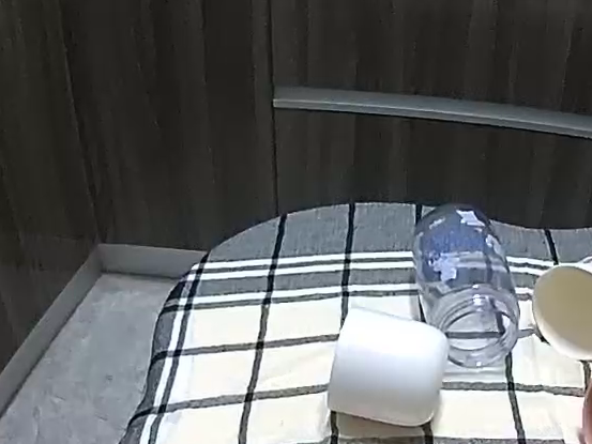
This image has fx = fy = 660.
If the robot turns its camera a little to the right, does the white cup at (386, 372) move toward the middle of the view?

Yes

Would the test x < width / 2 evaluate to true for the white cup?

No

